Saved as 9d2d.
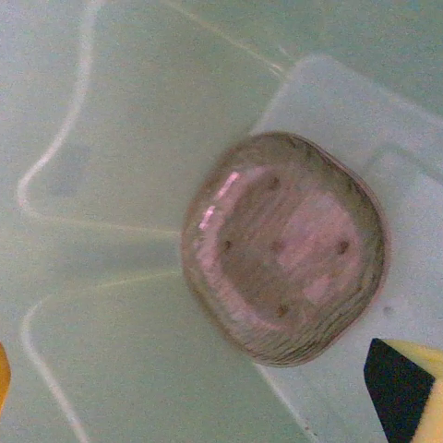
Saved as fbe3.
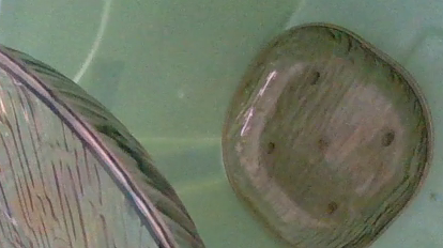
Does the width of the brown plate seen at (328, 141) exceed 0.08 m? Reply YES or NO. YES
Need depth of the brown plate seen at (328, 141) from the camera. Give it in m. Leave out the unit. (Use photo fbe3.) 0.288
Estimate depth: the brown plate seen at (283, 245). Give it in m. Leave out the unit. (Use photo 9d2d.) 0.257
